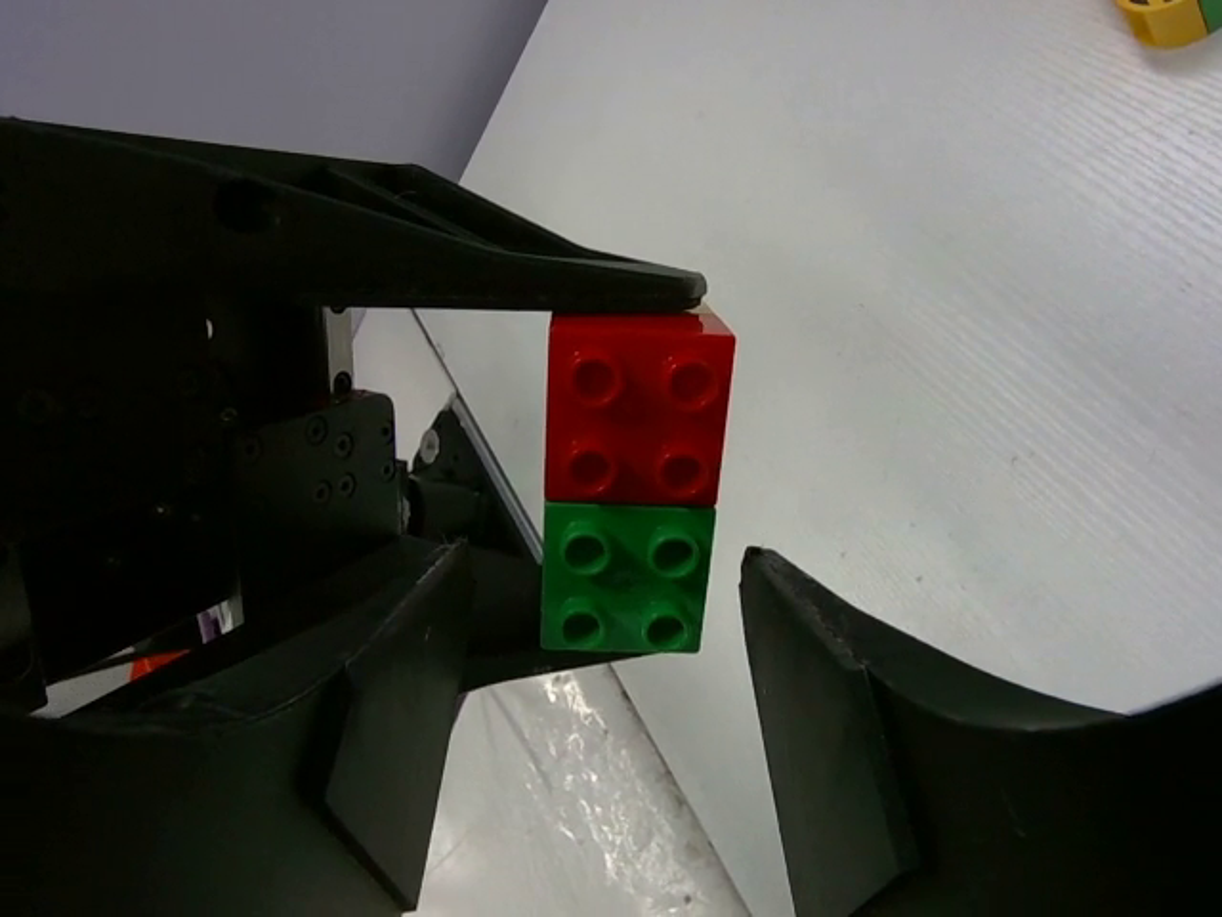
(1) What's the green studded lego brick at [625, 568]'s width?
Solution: 31 mm.
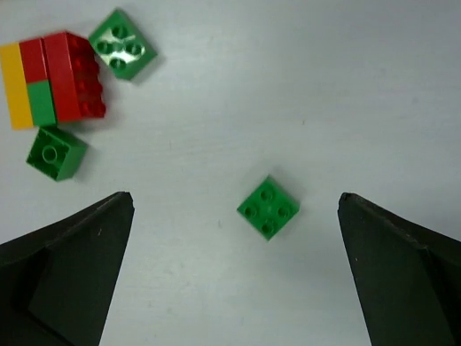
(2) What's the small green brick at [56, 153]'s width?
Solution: 36 mm.
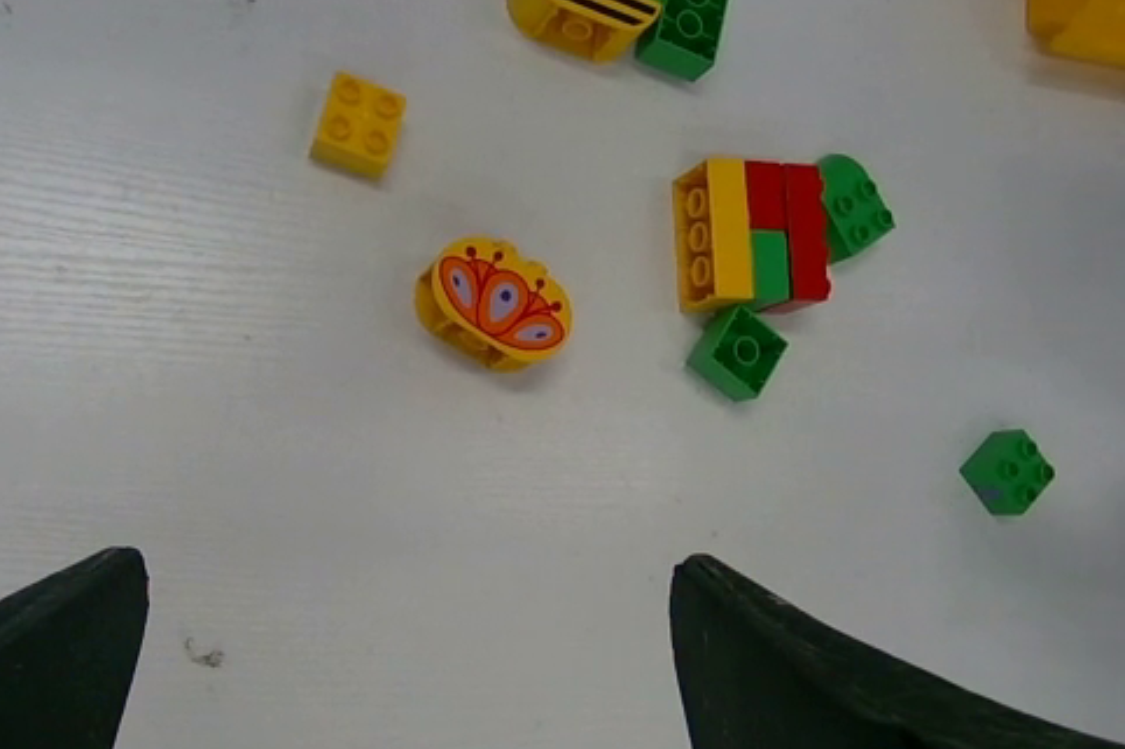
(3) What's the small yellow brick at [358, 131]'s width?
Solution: 31 mm.
